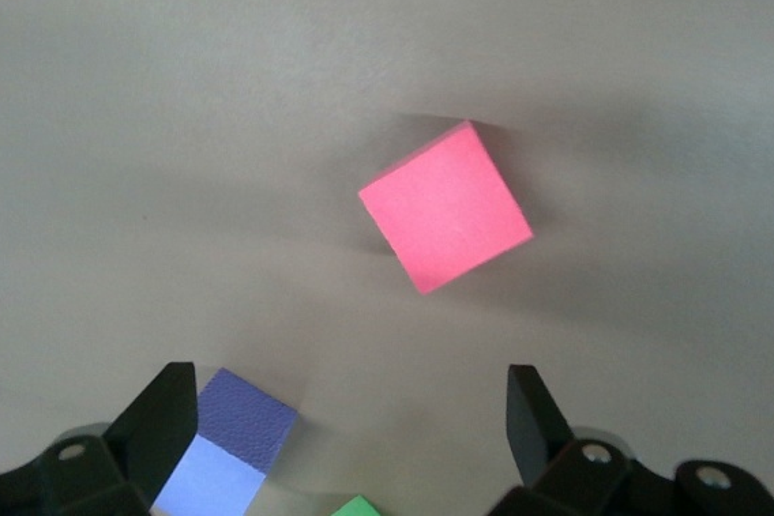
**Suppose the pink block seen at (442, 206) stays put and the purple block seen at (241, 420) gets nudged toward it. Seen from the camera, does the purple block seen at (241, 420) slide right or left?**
right

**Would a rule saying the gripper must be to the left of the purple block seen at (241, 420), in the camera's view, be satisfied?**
no

